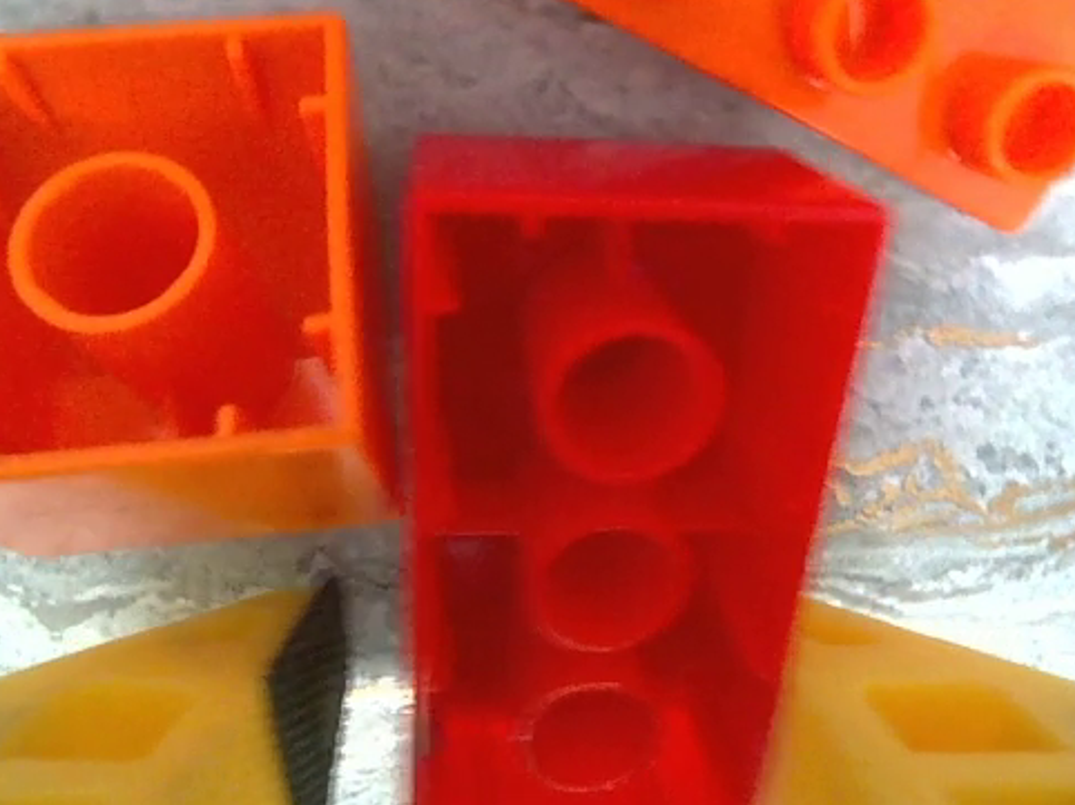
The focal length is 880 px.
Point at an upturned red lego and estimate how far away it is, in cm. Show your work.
Pixel: (630, 485)
Edges: (411, 489), (822, 492)
Size in pixels = sqrt((822 - 411)**2 + (492 - 489)**2) = 411 px
Real size ~ 2.8 cm
Depth = focal length * real size / size in pixels = 880 * 2.8 / 411 = 6.0 cm
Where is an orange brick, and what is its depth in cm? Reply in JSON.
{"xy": [105, 273], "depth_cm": 6.4}
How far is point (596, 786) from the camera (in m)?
0.076
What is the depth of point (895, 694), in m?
0.069
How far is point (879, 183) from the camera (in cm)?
8.1
